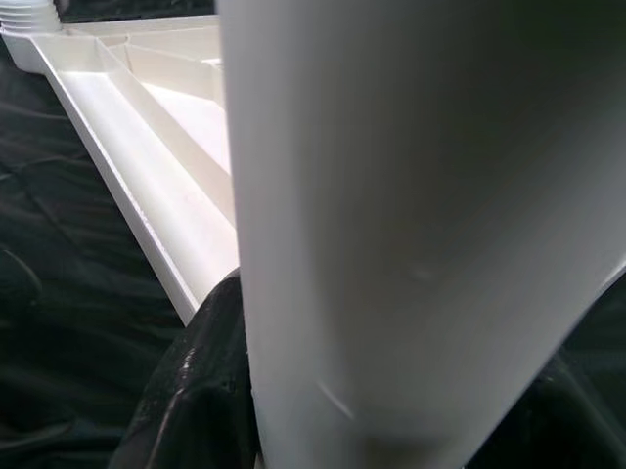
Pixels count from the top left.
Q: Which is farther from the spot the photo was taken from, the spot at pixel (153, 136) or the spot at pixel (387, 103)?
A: The spot at pixel (153, 136)
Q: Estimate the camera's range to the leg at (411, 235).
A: Approx. 5.3 cm
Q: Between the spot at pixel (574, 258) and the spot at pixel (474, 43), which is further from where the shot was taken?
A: The spot at pixel (574, 258)
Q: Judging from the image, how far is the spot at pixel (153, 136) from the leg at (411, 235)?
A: Approx. 22.9 cm
